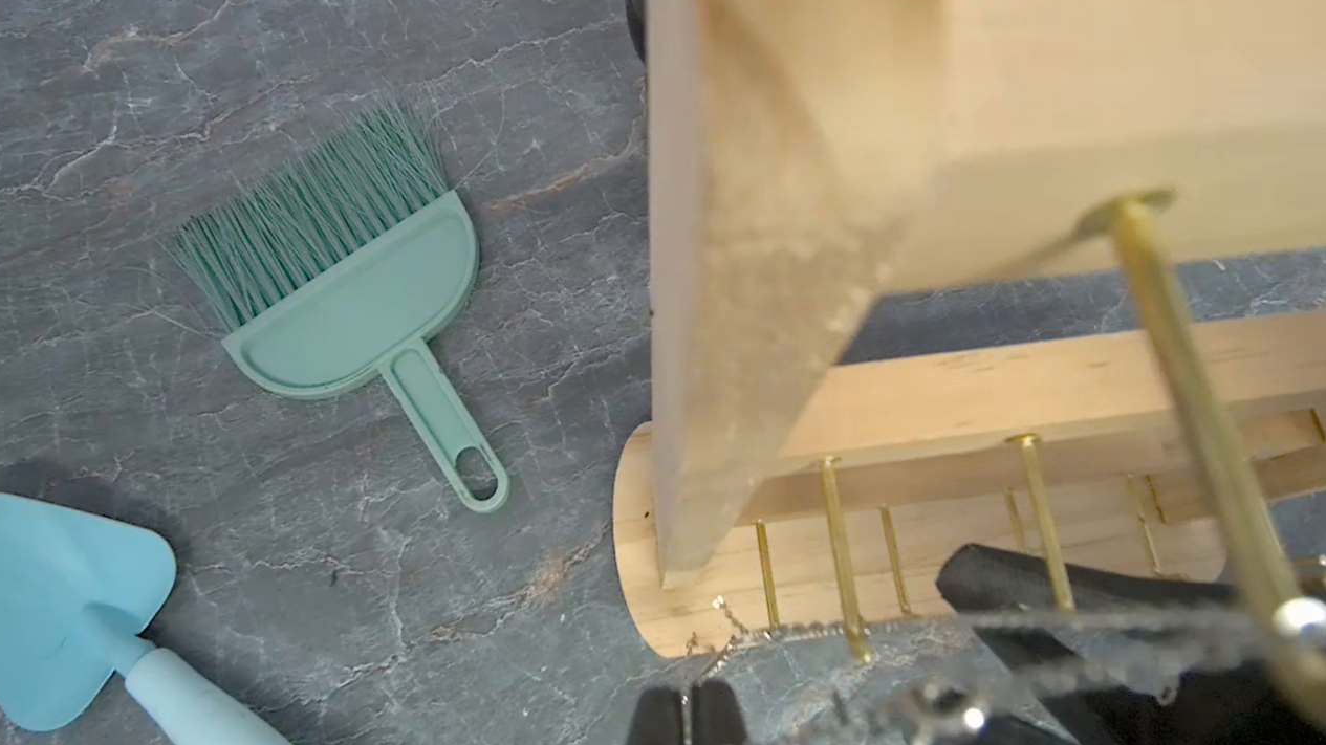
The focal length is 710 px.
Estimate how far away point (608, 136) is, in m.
0.370
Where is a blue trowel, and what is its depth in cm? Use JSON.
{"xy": [89, 634], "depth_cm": 27.8}
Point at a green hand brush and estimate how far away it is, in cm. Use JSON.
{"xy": [347, 272], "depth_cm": 33.1}
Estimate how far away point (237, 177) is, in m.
0.357
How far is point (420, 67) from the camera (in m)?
0.383
